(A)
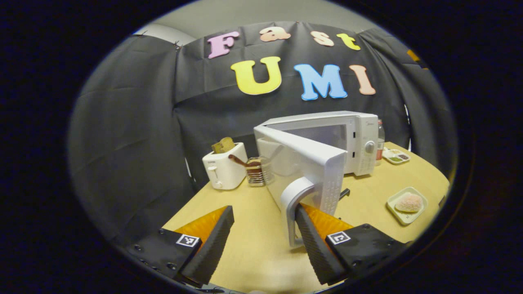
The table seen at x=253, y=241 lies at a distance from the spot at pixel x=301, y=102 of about 845 mm.
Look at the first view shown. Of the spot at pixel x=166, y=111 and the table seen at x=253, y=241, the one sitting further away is the spot at pixel x=166, y=111.
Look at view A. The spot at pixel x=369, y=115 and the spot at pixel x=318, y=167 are 396 mm apart.
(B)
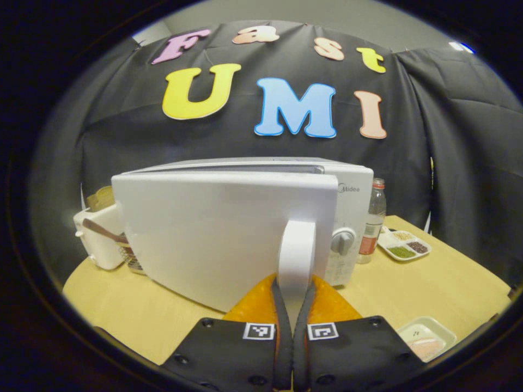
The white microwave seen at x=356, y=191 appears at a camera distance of 209 mm.
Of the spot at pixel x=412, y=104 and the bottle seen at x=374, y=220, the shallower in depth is the bottle seen at x=374, y=220.
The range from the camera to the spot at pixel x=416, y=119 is 607 mm.
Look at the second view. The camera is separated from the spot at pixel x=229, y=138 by 631 mm.
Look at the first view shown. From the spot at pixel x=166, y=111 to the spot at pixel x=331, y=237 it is 990 mm.
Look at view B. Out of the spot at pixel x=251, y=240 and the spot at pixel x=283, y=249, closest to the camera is the spot at pixel x=283, y=249.
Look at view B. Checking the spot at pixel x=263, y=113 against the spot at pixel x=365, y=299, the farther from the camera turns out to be the spot at pixel x=263, y=113.
